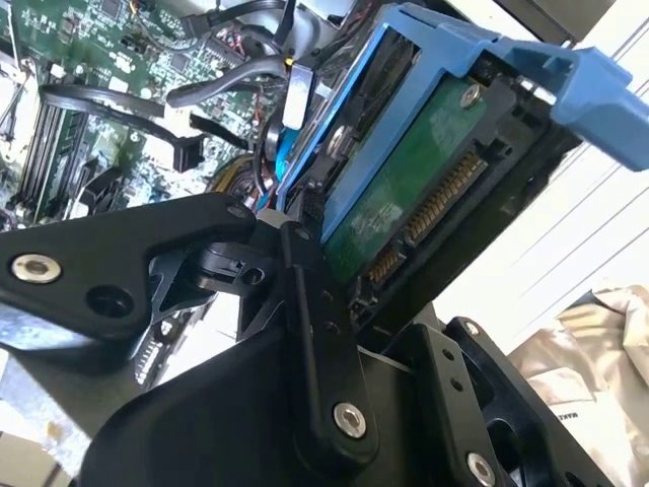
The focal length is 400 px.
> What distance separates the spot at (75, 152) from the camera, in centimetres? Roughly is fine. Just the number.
35
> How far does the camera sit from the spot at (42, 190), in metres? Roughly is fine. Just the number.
0.35
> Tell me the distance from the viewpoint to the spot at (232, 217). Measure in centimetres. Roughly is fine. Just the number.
10
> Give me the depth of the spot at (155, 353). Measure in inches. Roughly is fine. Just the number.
15
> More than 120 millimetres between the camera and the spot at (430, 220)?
No
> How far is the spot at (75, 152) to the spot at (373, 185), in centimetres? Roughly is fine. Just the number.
33
